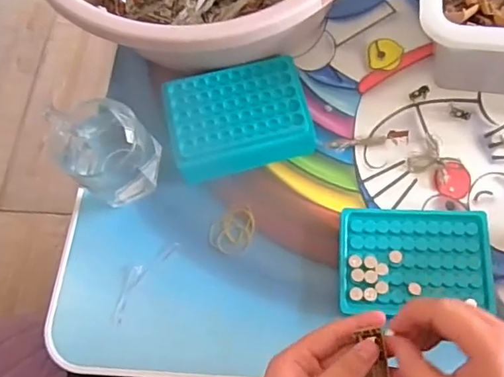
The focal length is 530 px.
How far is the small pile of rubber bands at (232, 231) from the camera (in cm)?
49.4
